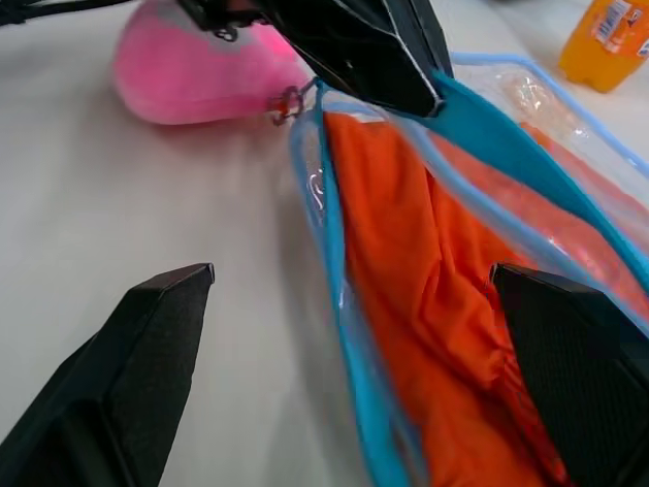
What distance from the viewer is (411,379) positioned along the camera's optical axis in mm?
141

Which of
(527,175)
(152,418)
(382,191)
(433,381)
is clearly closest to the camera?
(152,418)

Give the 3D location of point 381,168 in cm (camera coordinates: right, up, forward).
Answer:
(2.6, 3.4, 18.6)

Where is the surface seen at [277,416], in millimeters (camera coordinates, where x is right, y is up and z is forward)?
(-17, -61, 143)

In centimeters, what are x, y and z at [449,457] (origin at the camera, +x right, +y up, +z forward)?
(3.7, -6.4, 12.2)

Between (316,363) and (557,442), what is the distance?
96 mm

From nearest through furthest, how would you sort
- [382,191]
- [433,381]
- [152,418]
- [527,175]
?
[152,418] → [527,175] → [433,381] → [382,191]

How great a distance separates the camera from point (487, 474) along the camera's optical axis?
4.74 inches

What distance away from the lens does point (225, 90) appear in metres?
0.188

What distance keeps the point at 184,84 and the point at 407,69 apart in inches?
5.12

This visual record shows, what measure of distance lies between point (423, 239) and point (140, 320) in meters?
0.119

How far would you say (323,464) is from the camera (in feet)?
0.444

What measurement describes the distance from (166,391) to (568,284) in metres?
0.078

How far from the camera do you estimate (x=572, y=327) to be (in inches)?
2.80

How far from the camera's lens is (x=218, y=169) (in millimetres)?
218

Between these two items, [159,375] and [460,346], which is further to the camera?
[460,346]

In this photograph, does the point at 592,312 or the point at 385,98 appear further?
the point at 385,98

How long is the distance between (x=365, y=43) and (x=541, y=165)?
0.047m

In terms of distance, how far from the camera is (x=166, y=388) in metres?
0.072

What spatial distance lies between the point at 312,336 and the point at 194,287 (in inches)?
3.30

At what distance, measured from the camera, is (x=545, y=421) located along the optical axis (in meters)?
0.079

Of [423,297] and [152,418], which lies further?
[423,297]

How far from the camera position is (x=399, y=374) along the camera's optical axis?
0.470ft
